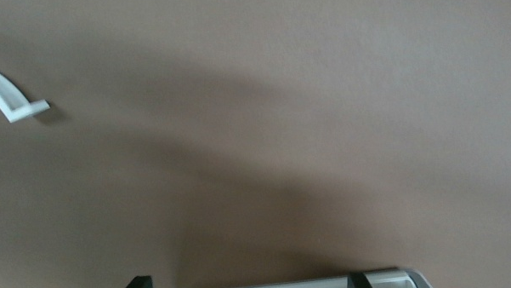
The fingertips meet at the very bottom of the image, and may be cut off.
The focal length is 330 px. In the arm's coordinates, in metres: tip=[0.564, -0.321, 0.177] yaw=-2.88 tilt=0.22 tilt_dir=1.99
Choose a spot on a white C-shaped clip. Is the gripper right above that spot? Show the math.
White C-shaped clip: at (14, 105)
Going straight down, the gripper lands at: (256, 163)
Offset right in the image ≈ -0.222 m
Offset up in the image ≈ 0.069 m
Image right, in the arm's axes = (cos(yaw), sin(yaw)) = (cos(-2.88), sin(-2.88)) = (-0.966, -0.259)
Image up, in the arm's axes = (-sin(yaw), cos(yaw)) = (0.259, -0.966)
Move = offset right × image right + offset up × image up = -0.222 × (-0.966, -0.259) + 0.069 × (0.259, -0.966) = (0.232, -0.009) m
Target = tip + move = (0.564, -0.321) + (0.232, -0.009) = (0.796, -0.330) m
Length of the move = √(0.232² + (-0.009)²) = 0.232 m
Lined up (within 0.02 m)? 0.232 ≥ 0.02, so no
